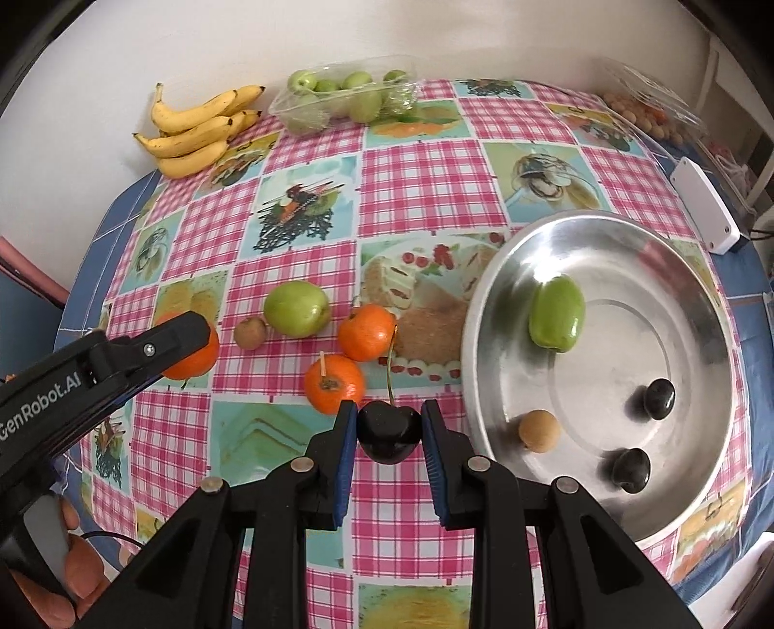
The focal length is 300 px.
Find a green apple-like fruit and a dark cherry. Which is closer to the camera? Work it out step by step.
Green apple-like fruit: pixel (296, 308), depth ~ 18.3 cm
Dark cherry: pixel (388, 432), depth ~ 11.0 cm
Compare the depths: 11.0 < 18.3
Closer: dark cherry
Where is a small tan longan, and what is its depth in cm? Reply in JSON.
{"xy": [538, 431], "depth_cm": 14.3}
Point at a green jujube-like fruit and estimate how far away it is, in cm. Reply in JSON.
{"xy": [557, 313], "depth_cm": 15.1}
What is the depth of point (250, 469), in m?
0.18
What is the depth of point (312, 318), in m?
0.19
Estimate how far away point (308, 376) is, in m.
0.17
